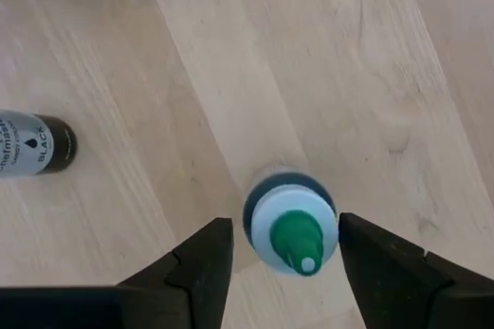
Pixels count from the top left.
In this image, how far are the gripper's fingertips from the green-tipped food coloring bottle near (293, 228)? roughly 2.4 centimetres
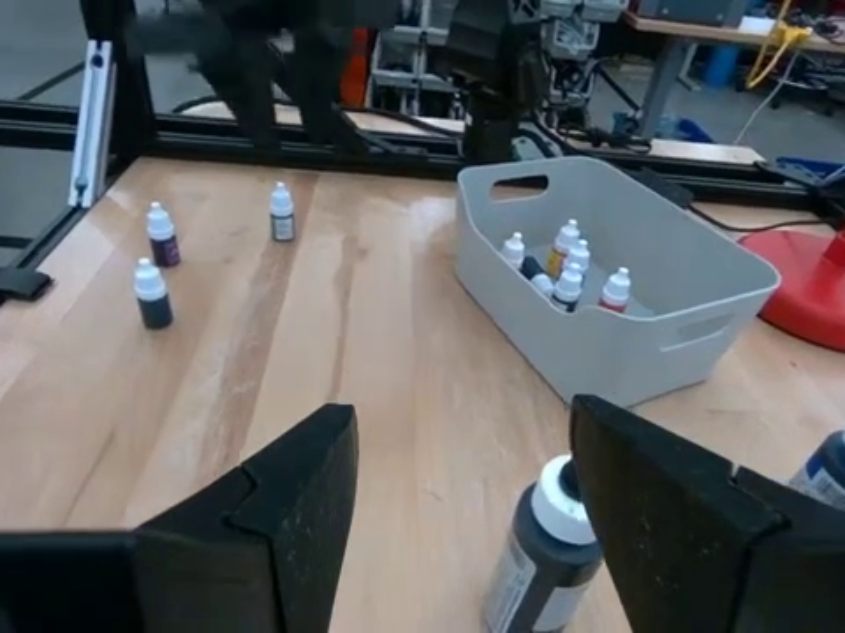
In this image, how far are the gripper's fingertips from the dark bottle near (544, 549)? roughly 10.9 centimetres
